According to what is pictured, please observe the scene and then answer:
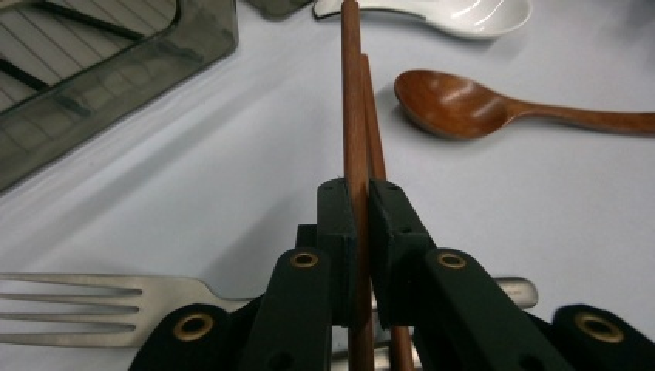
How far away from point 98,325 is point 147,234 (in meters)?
0.035

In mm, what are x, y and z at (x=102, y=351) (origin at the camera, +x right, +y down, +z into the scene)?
(-75, 55, 111)

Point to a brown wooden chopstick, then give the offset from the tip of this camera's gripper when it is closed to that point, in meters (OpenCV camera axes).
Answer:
(351, 93), offset (-0.001, -0.041, 0.007)

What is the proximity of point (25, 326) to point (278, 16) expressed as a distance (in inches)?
7.30

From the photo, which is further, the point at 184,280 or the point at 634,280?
the point at 634,280

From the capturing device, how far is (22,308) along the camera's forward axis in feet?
0.378

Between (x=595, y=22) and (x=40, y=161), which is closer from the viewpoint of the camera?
(x=40, y=161)

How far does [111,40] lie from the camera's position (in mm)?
172

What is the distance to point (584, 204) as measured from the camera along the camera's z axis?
0.573ft

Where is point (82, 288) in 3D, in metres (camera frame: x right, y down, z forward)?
(-0.089, 0.037, 0.121)

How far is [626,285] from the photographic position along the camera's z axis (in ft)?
0.515

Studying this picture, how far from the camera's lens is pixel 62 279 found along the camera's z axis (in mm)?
121

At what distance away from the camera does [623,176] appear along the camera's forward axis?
188 mm

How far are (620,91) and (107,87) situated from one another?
0.981 feet

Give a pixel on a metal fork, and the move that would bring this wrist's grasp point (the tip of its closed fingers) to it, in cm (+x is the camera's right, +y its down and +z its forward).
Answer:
(79, 299), offset (-9.5, 3.1, 0.0)

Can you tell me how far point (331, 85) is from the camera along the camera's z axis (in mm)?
184

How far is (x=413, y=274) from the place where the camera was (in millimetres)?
75

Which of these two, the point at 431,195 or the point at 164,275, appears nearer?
the point at 164,275

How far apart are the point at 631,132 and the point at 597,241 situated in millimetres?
85
